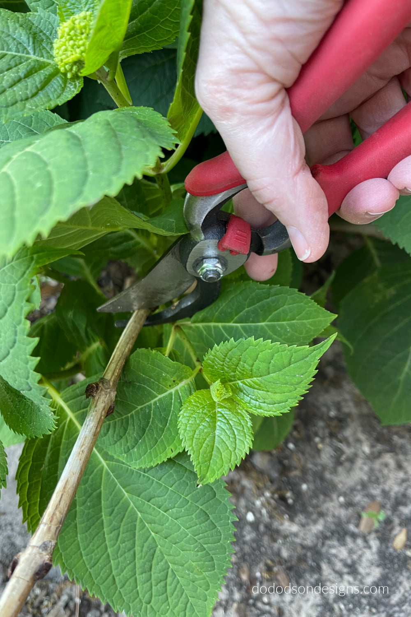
Prompt: How far does the camera sit from the serrated leaf @ (257, 317), in centimeters?
Response: 36.2

Prompt: How long would the red safety latch @ (236, 237) be if I held it up to a ruler, in centimeters?
Response: 1.9

Prompt: The metal blade @ (154, 286) width, in centimeters?
Response: 2.0

Prompt: What is the length of the serrated leaf @ (257, 317) at its widest or tallest, whichever is longer, in centimeters?
Response: 8.8

Prompt: Give me the width of the red safety latch @ (236, 237), please. I need it in centimeters.
Response: 1.4

Prompt: In this picture, how far from the camera is the metal blade @ (154, 286), in centimeters?
Response: 36.1

Prompt: How much length does the metal blade @ (154, 286) have, in centimeters?
Response: 5.5

